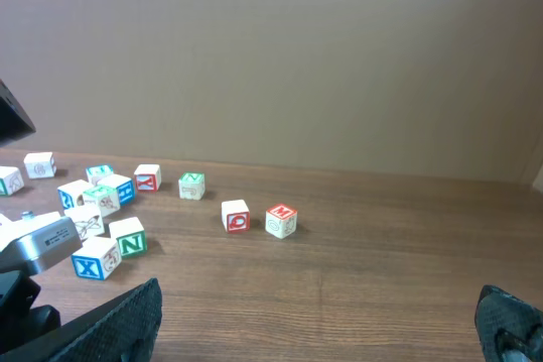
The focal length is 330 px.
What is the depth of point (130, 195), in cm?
46.2
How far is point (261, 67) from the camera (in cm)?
55.2
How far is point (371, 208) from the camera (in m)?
0.528
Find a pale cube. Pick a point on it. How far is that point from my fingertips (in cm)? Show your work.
Where the fingertips would meet: pixel (318, 300), depth: about 9.5 cm
Pale cube: pixel (38, 160), depth: about 48.4 cm
Forward = object depth - fingertip depth = 48.4 - 9.5 = 38.9 cm
Right of the fingertips: about -42.0 cm
Down from the fingertips: about -6.4 cm
Straight-line distance = sqrt(forward^2 + right^2 + down^2) = sqrt(38.9^2 + (-42.0)^2 + (-6.4)^2) = 57.6 cm
